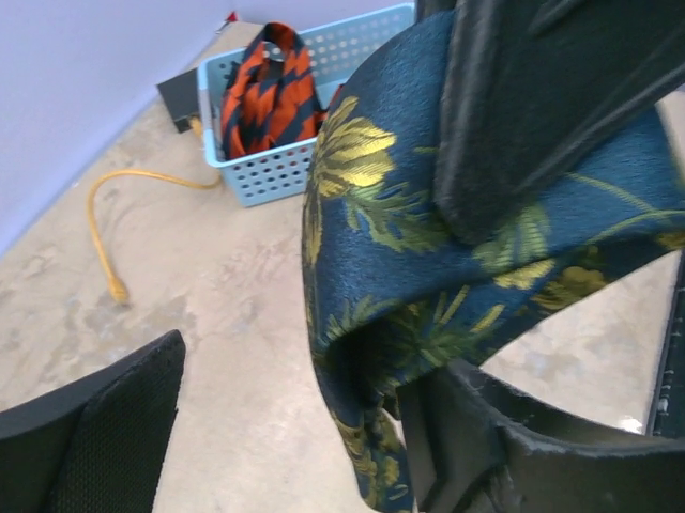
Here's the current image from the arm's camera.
- the surface at 65,43 distance from the surface at 504,241: 692 mm
- the surface at 52,191 distance from the surface at 287,373: 444 mm
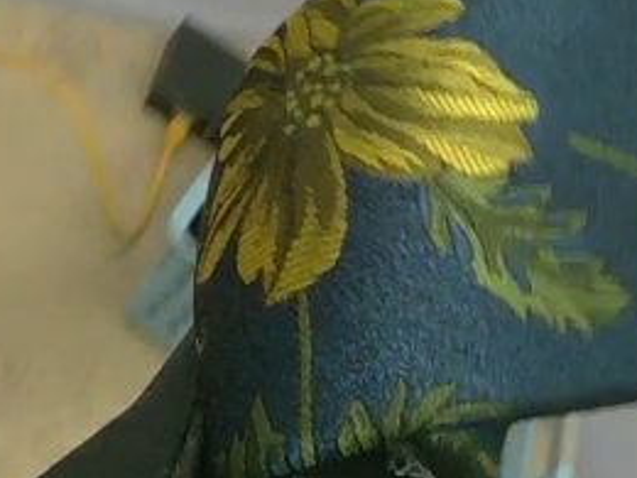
- the surface at 3,163 distance from the surface at 35,113: 55 mm
- the surface at 123,285 distance from the surface at 6,442: 140 mm
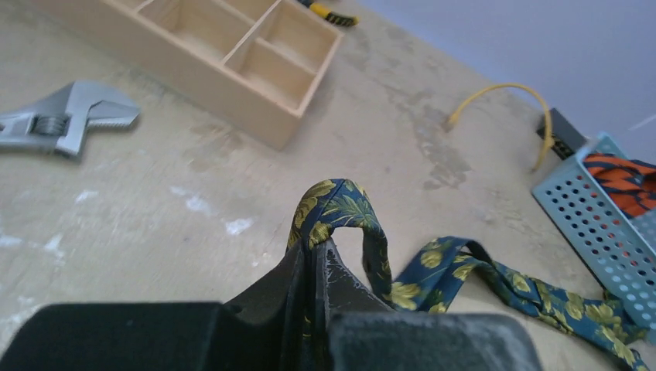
- the surface at 625,68 distance from the surface at 312,171: 714 mm
- the surface at 31,29 distance from the surface at 606,310: 681 mm
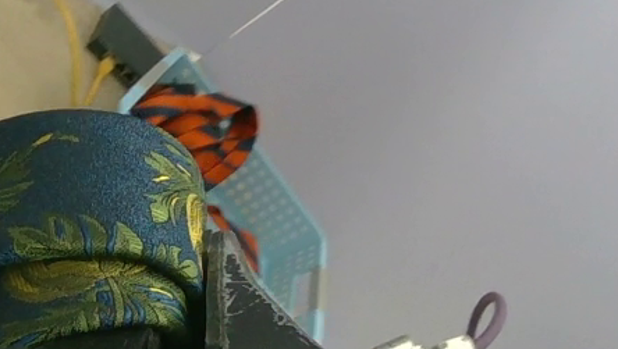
- the surface at 561,57 distance from the surface at 316,239: 354 mm
- the surface at 614,131 distance from the surface at 7,21: 643 mm
